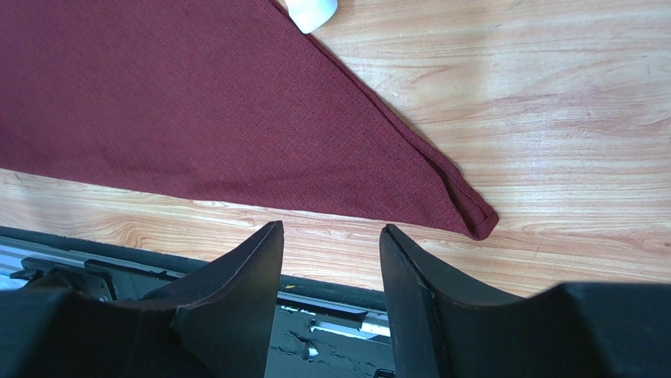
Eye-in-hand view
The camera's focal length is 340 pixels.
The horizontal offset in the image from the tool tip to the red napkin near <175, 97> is 0.144 meters to the left.
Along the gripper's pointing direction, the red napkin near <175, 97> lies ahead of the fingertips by 0.180 meters.
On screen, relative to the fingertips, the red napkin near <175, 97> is higher.
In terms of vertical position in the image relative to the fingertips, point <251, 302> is further down.
